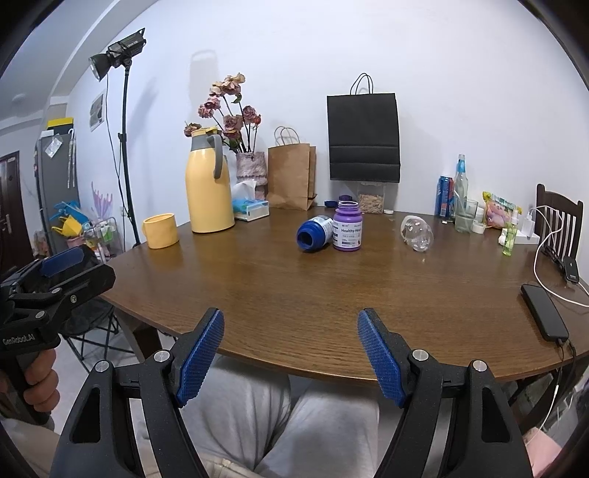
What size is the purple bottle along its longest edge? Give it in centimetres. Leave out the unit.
10.5

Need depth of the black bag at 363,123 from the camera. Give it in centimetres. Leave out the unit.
65.8

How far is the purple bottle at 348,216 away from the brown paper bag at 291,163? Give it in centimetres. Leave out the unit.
49.6

